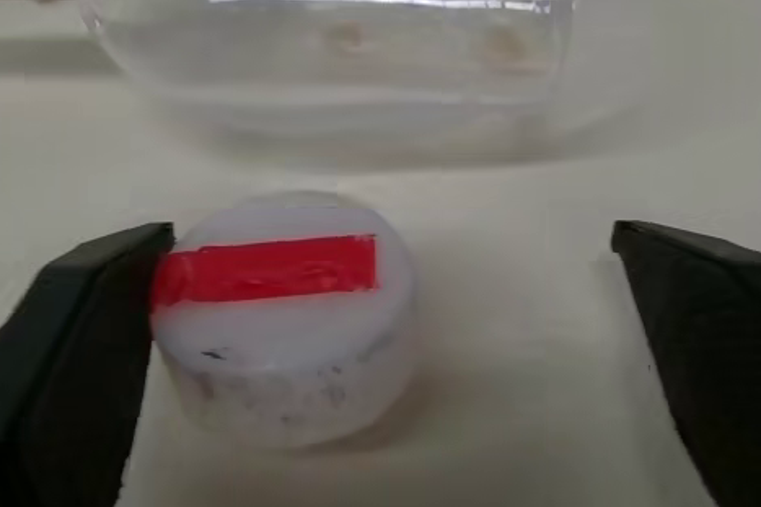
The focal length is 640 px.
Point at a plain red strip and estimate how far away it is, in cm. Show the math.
Position in the image: (321, 264)
Opposite edges: (155, 279), (376, 261)
Size in pixels = sqrt((376 - 155)**2 + (279 - 261)**2) = 222 px
Physical size ~ 3.0 cm
Depth = focal length * physical size / size in pixels = 640 * 3.0 / 222 = 8.6 cm
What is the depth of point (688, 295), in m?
0.08
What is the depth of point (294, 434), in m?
0.09
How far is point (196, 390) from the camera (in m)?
0.08
